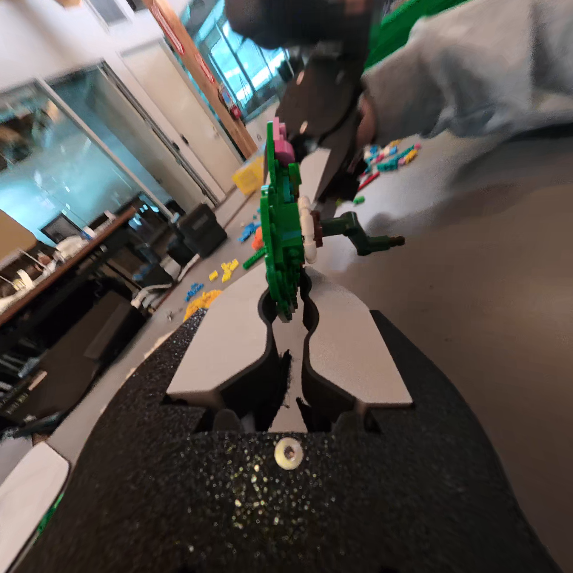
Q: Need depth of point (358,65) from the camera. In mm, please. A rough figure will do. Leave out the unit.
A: 179
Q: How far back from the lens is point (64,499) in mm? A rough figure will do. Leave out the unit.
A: 46
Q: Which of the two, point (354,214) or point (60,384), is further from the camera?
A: point (60,384)
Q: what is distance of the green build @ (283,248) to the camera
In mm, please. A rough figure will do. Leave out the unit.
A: 95
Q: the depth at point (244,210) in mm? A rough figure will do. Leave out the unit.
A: 604
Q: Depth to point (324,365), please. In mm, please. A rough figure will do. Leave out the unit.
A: 72
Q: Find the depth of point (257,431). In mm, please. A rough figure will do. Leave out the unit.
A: 171
